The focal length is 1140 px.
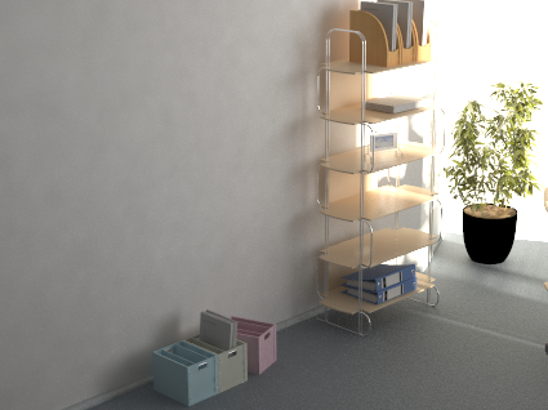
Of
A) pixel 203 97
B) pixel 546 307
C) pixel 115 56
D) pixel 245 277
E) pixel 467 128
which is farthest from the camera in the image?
pixel 467 128

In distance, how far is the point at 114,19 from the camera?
4875mm

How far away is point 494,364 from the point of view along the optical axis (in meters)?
5.57

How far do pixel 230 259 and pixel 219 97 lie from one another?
0.83m

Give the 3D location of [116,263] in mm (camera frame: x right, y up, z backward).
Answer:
(-707, -264, -5152)

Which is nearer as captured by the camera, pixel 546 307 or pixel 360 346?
pixel 360 346

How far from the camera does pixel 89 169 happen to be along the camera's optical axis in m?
4.94

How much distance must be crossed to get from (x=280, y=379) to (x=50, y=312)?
116 centimetres

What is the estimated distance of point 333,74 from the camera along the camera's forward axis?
5837 mm

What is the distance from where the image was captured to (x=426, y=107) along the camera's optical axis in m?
5.91

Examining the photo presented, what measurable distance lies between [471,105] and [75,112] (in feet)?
8.63

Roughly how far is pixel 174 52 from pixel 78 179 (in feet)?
2.43

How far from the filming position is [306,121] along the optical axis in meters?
5.86

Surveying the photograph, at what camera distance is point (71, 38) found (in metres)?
4.74

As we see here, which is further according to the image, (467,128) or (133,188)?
(467,128)

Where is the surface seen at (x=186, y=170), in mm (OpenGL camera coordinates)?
(-408, 159, -5341)

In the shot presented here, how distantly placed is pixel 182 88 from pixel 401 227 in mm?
1939

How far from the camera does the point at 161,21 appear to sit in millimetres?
5060

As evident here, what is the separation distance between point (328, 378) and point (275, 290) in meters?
0.69

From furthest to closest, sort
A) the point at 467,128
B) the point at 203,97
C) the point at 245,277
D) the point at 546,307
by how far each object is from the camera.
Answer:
1. the point at 467,128
2. the point at 546,307
3. the point at 245,277
4. the point at 203,97

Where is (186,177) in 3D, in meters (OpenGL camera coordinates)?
(-0.41, 0.13, -5.35)

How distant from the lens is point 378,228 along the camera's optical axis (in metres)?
6.48

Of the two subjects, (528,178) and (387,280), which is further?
(528,178)
